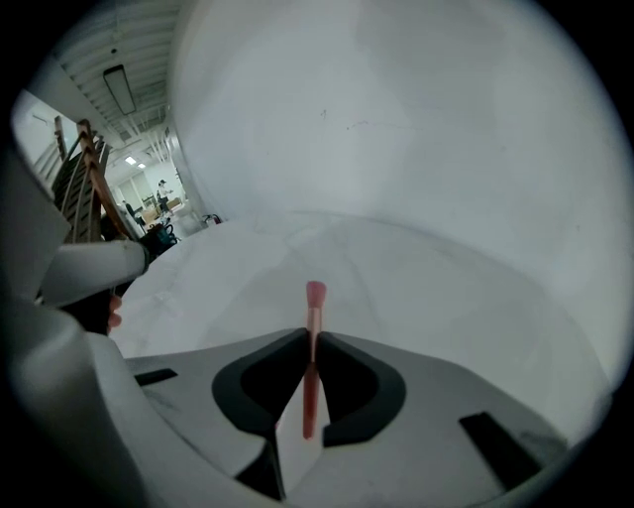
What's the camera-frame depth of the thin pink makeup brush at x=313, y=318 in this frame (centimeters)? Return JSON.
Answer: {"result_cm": 11.6}
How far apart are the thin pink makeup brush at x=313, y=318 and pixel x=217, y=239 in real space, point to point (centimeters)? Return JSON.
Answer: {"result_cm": 31.3}
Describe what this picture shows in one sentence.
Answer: A fisheye view from a gripper shows its black fingers holding a thin pink object above a white surface, with a room visible in the background on the left.
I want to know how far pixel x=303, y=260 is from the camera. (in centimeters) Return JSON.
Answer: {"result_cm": 22.9}
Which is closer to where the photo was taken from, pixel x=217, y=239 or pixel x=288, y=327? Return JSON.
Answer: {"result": "pixel x=288, y=327"}
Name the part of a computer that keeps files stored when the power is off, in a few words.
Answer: The hard drive or SSD
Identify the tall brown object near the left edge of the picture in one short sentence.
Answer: It looks like a wooden rack or frame with slats.
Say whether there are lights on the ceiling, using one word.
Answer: Yes
